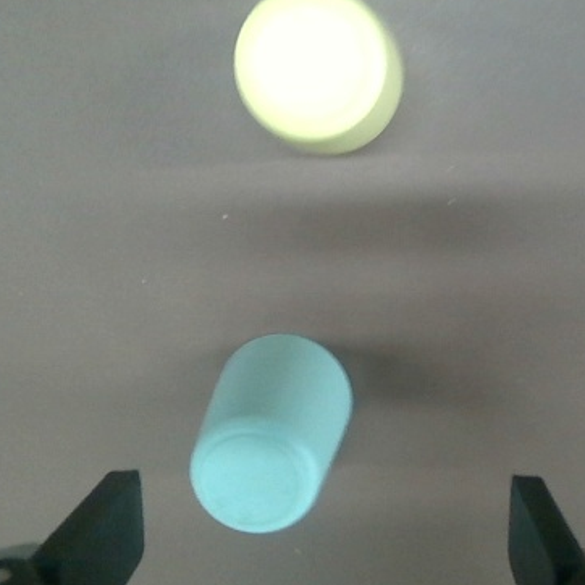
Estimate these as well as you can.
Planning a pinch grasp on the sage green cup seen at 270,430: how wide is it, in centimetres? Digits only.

6.4

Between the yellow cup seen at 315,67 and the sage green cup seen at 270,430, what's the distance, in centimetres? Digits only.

14.8

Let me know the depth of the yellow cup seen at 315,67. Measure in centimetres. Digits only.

23.0

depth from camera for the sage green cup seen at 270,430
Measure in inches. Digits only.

10.4

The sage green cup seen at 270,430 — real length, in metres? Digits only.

0.102

